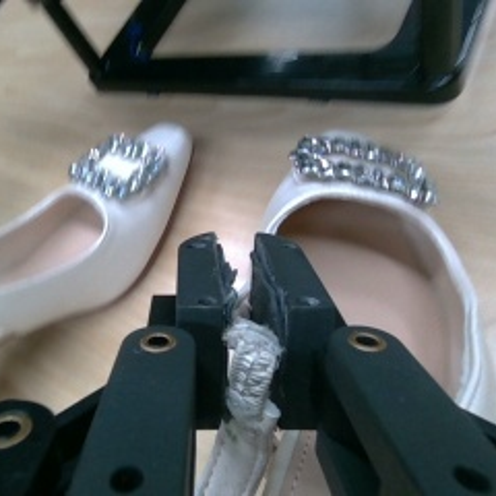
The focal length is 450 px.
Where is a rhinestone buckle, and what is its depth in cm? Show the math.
Position in the image: (118, 178)
Endpoints: (93, 187), (151, 145)
Span in pixels = sqrt((151 - 93)^2 + (187 - 145)^2) = 72 px
True span ≈ 3.9 cm
Depth = focal length * true span / span in pixels = 450 * 3.9 / 72 = 24.4 cm
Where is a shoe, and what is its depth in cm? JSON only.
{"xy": [7, 261], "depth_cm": 26.2}
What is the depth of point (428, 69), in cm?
21.7
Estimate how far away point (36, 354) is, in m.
0.258
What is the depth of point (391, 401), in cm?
5.9
